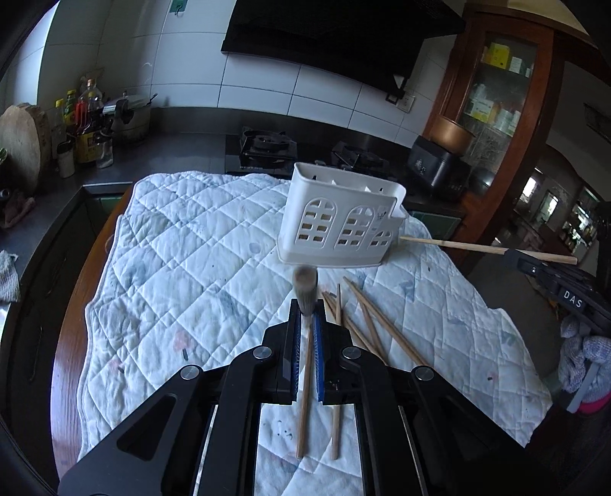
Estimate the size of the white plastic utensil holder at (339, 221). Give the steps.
Physical size ≈ 15.8 cm
Edge pixels: (333, 268), (354, 172)
Size in the image = √((354 - 333)² + (268 - 172)²) = 98 px
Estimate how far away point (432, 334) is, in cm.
32.3
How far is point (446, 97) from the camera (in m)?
1.008
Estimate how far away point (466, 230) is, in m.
1.029
